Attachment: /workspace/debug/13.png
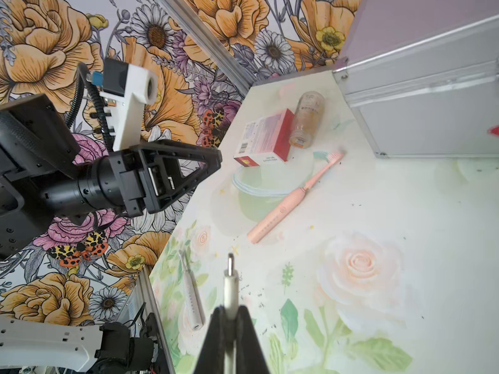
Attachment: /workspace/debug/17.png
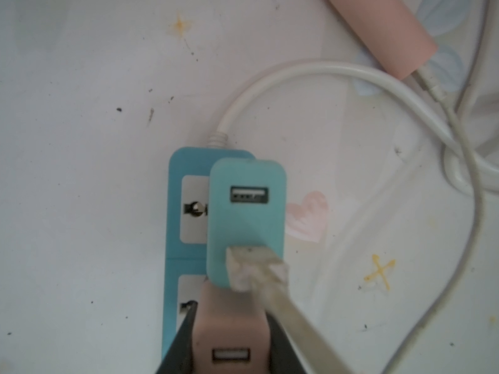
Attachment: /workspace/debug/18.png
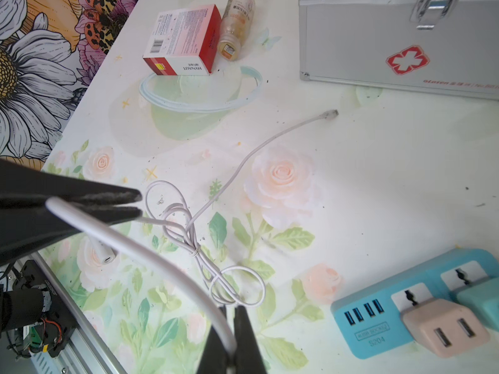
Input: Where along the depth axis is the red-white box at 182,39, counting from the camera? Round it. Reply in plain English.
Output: About 38 centimetres from the camera.
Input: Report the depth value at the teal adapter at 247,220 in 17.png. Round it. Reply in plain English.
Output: Maybe 9 centimetres.
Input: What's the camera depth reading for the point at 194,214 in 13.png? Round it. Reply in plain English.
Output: The point at 194,214 in 13.png sits about 65 centimetres away.
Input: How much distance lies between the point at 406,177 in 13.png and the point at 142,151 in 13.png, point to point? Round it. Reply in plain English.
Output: Somewhere around 33 centimetres.
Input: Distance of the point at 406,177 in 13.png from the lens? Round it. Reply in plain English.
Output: It's roughly 30 centimetres from the lens.
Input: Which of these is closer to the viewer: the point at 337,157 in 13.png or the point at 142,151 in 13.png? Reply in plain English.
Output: It's the point at 142,151 in 13.png.
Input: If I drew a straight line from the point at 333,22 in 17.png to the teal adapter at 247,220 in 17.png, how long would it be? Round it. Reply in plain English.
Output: The distance is about 15 centimetres.
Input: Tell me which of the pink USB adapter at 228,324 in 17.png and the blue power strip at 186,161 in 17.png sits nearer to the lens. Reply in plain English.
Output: It looks like the pink USB adapter is nearer.
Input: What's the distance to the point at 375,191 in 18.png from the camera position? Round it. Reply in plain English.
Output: Approximately 29 centimetres.
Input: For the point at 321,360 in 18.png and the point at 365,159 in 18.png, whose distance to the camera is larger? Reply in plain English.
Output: The more distant is the point at 365,159 in 18.png.
